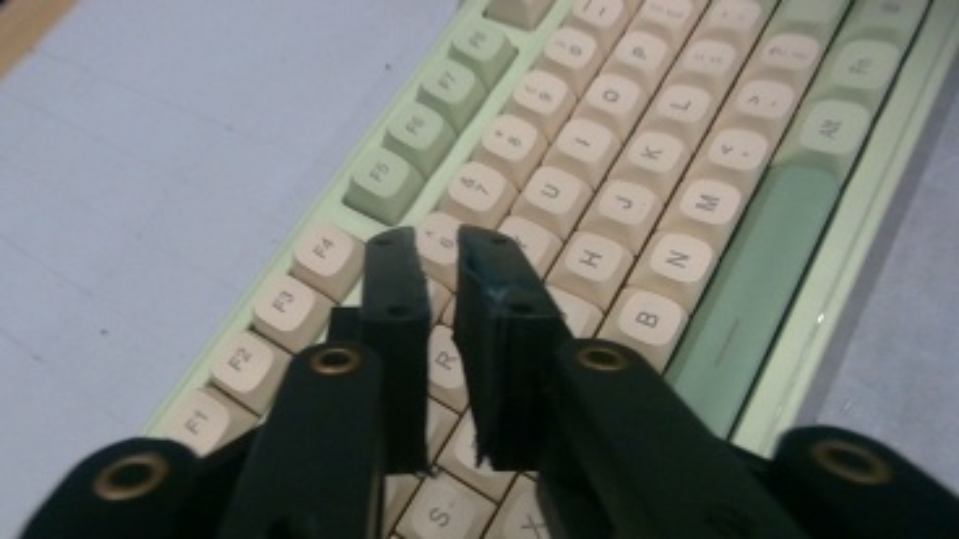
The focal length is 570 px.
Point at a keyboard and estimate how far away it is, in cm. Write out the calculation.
Pixel: (676, 136)
Opposite edges: (391, 102), (797, 407)
Span in the image = sqrt((797 - 391)^2 + (407 - 102)^2) = 508 px
Physical span: about 13.9 cm
Distance = focal length * physical span / span in the image = 570 * 13.9 / 508 = 15.6 cm
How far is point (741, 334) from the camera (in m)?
0.13
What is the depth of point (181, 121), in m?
0.25
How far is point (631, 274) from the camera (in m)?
0.15
